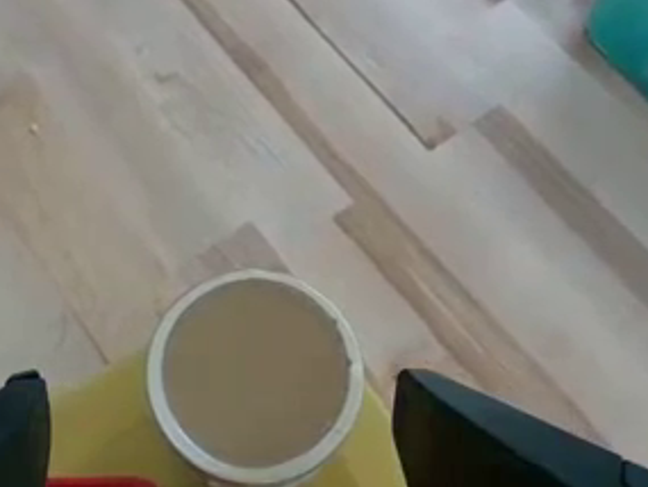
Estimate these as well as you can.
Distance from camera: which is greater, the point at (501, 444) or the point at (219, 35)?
The point at (219, 35).
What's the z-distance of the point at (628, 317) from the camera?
339 mm.
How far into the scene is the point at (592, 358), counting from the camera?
331 mm.
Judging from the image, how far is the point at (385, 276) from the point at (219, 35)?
147 mm.
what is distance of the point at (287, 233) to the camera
336 mm.
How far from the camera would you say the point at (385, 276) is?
334 mm.
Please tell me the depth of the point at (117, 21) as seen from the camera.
371 mm.
